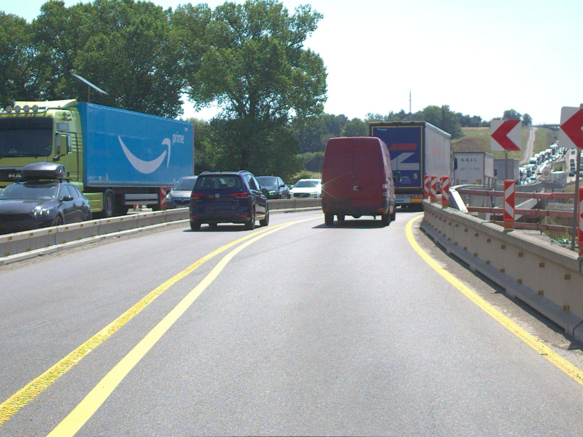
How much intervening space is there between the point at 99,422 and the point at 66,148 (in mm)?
33844

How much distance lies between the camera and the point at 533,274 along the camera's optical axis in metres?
15.9

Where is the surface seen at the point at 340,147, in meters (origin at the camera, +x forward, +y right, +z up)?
(36.22, 1.44, 2.04)

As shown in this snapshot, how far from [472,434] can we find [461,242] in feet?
55.7

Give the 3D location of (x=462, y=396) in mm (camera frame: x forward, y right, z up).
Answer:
(9403, 1285, -1330)

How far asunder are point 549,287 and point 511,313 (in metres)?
0.54

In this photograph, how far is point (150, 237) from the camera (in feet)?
102

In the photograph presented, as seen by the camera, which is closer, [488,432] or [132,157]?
[488,432]

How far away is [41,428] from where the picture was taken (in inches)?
313

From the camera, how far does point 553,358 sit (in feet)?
37.5

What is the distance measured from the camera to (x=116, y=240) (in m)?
28.8

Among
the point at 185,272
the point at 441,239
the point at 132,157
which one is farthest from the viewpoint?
the point at 132,157

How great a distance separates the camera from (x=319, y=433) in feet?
25.9

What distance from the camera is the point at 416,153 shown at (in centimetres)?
5683

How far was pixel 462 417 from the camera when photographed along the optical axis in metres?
8.63

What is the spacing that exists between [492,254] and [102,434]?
13117 mm

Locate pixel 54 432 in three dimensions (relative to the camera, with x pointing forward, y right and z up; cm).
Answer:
(771, -147, -131)

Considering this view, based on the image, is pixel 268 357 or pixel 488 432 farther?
pixel 268 357

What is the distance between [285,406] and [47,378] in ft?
6.89

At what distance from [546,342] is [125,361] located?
430cm

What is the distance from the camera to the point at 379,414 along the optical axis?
28.0 ft

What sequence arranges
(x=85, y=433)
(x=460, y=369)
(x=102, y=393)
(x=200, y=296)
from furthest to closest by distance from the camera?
(x=200, y=296) → (x=460, y=369) → (x=102, y=393) → (x=85, y=433)

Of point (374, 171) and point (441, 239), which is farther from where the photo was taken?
point (374, 171)
